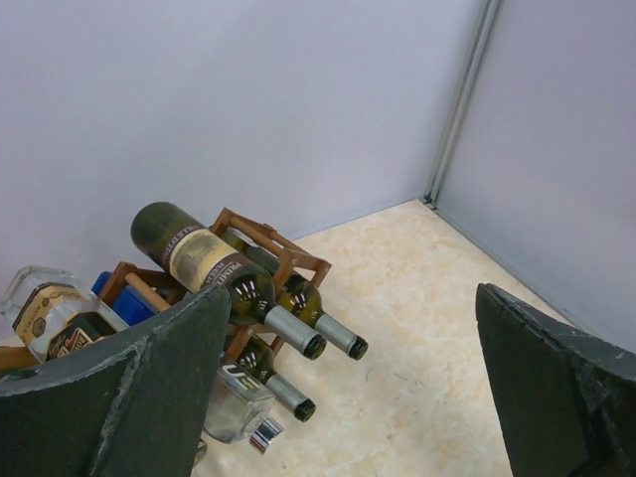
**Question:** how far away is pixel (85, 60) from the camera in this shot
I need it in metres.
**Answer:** 0.549 metres, roughly.

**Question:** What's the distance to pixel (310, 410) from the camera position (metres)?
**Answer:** Roughly 0.549 metres from the viewpoint.

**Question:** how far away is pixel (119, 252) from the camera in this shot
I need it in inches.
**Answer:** I'd estimate 29.2 inches.

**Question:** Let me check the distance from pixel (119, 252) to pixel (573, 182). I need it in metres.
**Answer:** Somewhere around 0.840 metres.

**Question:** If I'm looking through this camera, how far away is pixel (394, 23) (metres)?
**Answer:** Close to 0.757 metres.

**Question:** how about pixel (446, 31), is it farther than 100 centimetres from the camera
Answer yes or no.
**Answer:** No

